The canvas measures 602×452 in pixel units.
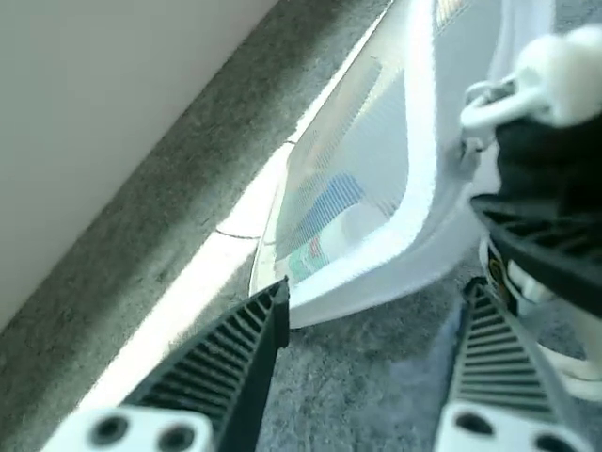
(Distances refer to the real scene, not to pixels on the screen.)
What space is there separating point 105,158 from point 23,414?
234 mm

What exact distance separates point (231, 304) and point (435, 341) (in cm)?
14.2

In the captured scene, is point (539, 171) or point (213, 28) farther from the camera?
point (213, 28)

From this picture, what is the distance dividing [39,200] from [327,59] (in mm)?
295

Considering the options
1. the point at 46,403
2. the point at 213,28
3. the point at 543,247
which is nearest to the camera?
the point at 543,247

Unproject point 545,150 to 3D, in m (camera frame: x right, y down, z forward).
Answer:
(0.041, -0.013, 0.072)

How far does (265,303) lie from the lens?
0.408 ft

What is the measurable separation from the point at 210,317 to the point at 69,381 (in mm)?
134

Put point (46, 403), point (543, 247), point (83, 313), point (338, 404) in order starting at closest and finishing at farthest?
point (543, 247) < point (338, 404) < point (46, 403) < point (83, 313)

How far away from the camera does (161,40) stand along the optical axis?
0.413 meters

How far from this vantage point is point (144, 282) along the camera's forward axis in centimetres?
35.5

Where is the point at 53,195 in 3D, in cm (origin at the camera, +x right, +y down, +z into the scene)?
(-23.2, -2.9, 39.9)

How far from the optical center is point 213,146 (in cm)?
40.6

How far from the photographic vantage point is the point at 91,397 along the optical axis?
1.041 feet

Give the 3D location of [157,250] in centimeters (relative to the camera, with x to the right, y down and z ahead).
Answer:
(-12.4, 2.1, 36.8)

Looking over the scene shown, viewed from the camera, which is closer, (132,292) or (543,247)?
(543,247)

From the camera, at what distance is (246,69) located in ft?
1.467

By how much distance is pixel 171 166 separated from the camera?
1.379 ft

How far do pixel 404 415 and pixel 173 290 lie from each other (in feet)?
0.653

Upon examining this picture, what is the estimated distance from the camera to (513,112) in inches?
3.00

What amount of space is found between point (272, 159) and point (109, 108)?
172 mm

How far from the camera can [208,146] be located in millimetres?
411

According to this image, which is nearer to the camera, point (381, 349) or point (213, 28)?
point (381, 349)
